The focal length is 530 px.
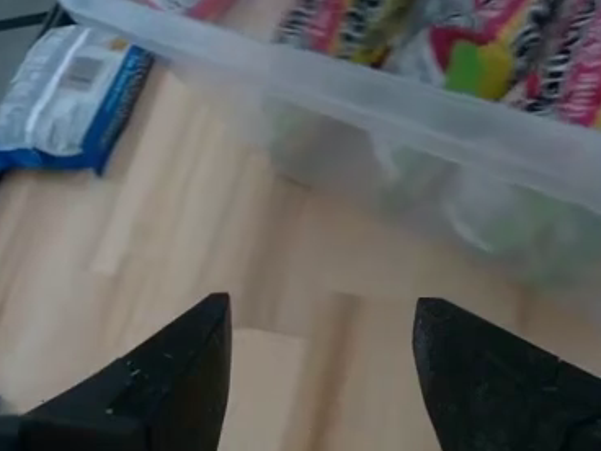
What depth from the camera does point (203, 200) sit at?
0.321 metres

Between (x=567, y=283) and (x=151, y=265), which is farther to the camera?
(x=151, y=265)

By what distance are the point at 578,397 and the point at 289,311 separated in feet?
0.678

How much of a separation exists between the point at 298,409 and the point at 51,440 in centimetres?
21.7

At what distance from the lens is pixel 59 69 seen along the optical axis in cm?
38.8

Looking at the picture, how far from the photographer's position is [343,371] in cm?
24.3

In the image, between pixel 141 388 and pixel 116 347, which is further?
pixel 116 347

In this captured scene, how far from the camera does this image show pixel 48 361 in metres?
0.312

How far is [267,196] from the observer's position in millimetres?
303

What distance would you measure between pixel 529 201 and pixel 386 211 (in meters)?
0.095

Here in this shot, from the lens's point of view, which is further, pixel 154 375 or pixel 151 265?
pixel 151 265

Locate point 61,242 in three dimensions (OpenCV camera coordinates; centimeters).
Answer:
(-16.3, 1.2, 35.3)

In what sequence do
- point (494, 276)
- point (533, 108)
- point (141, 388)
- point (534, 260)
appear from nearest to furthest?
point (141, 388)
point (533, 108)
point (534, 260)
point (494, 276)

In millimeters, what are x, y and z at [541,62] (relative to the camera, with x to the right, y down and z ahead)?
(77, -52, 171)

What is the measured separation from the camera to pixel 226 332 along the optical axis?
9.7 cm

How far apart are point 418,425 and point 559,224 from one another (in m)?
0.102

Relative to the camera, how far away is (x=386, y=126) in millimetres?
118

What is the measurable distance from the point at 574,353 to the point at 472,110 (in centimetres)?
14.9

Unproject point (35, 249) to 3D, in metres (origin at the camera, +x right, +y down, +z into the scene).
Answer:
(-0.185, 0.016, 0.360)

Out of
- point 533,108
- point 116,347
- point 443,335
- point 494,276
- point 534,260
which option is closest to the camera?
point 443,335

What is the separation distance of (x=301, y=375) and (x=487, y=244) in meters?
0.104

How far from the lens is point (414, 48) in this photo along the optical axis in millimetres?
201

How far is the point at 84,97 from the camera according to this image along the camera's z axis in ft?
1.211
